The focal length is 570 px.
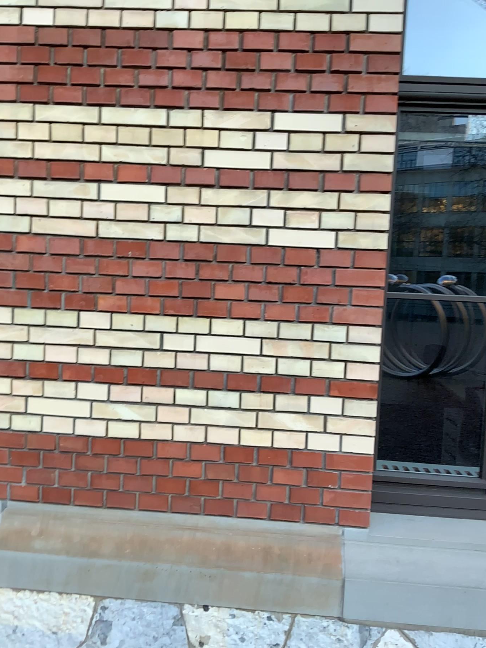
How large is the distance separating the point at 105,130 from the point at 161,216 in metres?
0.39

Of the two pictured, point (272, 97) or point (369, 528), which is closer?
point (272, 97)

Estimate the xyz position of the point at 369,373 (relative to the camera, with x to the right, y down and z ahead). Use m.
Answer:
(0.48, 0.18, 2.17)

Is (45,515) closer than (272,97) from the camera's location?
No

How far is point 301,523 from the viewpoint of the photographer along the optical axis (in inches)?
88.0

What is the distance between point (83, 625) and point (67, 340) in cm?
109

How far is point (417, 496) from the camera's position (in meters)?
2.41

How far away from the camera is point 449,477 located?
2.48m

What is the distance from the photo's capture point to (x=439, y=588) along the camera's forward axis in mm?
2120

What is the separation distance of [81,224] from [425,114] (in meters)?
1.41

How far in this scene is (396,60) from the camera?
6.80ft

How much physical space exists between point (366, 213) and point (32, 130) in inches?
51.4

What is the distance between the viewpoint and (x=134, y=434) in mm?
2232

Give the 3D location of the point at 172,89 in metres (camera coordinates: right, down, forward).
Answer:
(-0.26, -0.88, 2.12)

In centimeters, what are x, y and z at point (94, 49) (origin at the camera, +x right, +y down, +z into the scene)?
(-56, -103, 212)

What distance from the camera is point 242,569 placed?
85.3 inches

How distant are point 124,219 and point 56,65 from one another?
633 millimetres

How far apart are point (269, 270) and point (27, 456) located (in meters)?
1.20

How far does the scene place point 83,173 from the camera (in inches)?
85.1

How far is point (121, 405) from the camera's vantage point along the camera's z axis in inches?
87.7
